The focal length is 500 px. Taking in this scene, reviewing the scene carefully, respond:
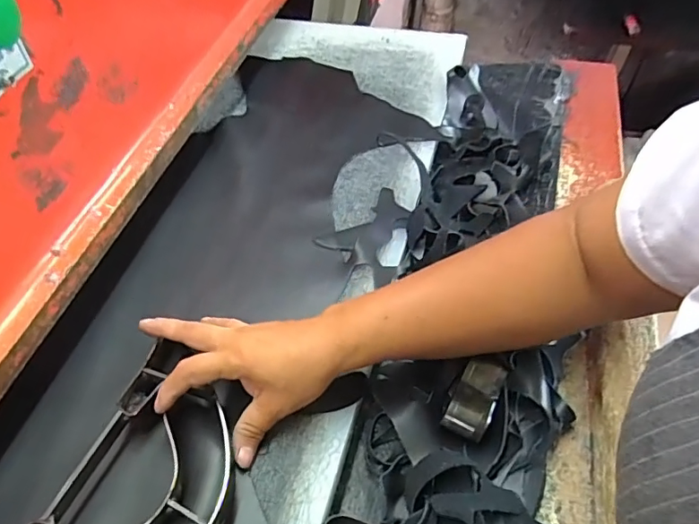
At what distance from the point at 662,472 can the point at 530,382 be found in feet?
0.593

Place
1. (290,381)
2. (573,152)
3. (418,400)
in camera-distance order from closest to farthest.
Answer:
(290,381) → (418,400) → (573,152)

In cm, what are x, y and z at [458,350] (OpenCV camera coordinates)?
(8.4, 7.2, 39.9)

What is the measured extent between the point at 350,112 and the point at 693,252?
48.2cm

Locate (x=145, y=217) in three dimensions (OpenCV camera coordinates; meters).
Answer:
(-0.227, -0.048, 0.551)

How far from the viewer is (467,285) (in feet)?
1.260

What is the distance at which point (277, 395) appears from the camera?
359 millimetres

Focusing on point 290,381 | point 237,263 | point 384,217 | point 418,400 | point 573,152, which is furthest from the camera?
point 573,152

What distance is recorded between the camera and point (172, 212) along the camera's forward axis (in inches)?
22.01

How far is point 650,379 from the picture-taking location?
0.264m

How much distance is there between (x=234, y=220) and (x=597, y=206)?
1.126 ft

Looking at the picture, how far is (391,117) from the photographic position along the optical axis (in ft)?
2.238

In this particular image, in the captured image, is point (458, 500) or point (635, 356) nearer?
point (458, 500)

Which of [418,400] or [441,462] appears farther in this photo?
[418,400]

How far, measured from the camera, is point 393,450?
41.6cm

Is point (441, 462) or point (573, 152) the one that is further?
point (573, 152)

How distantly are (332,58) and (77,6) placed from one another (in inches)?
16.55

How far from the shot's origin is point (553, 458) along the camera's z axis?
403mm

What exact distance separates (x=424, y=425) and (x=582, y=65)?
2.081 ft

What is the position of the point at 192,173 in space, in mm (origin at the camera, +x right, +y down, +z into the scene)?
(-191, -103, 609)

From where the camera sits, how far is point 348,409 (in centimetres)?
40.4

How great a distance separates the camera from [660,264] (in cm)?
31.5

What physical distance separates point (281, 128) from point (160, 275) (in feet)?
0.897
